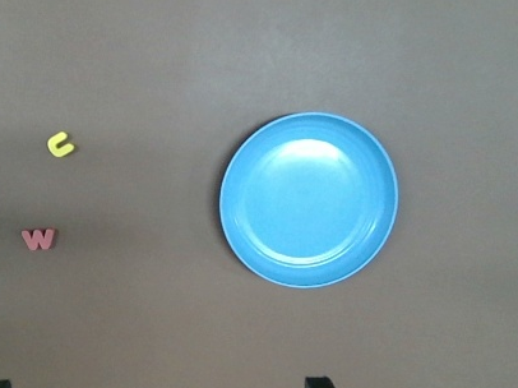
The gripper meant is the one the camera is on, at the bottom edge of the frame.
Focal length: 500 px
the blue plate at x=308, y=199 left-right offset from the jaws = right 14.5 centimetres
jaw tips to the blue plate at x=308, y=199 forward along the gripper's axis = 40.0 centimetres
